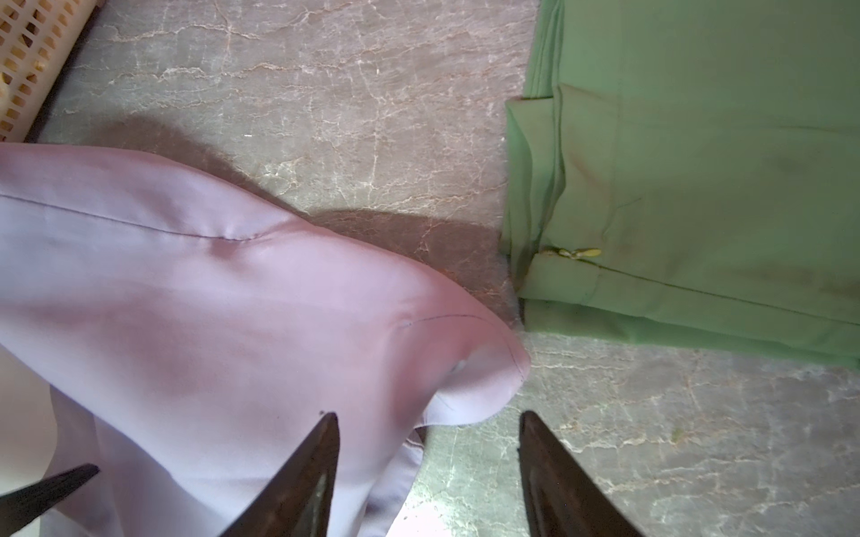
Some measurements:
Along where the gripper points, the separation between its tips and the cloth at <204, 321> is 9.9 cm.
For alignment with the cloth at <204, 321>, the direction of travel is left.
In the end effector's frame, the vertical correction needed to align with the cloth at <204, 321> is 3.4 cm down.
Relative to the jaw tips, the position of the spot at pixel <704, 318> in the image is higher.
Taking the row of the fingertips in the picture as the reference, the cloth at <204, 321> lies above it.
